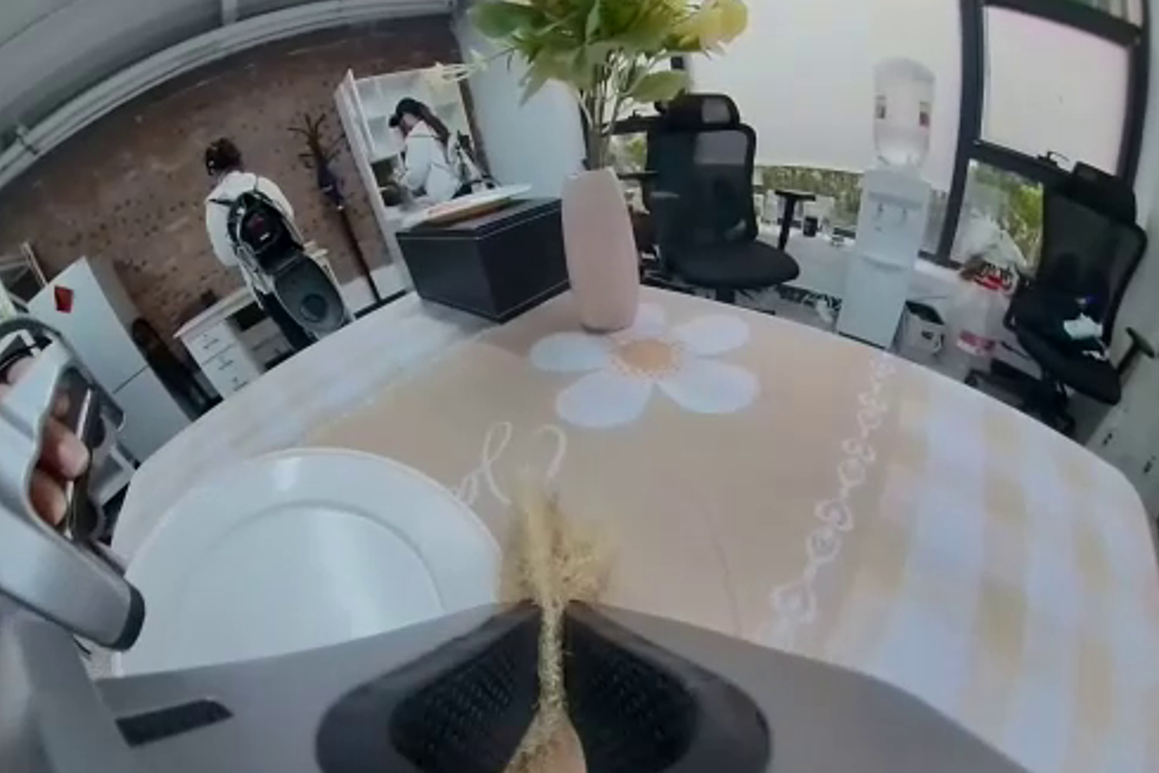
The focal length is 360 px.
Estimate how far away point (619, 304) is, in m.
0.28
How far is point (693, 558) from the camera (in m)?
0.14
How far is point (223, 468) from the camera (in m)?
0.25
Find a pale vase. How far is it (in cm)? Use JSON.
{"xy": [596, 216], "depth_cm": 23.6}
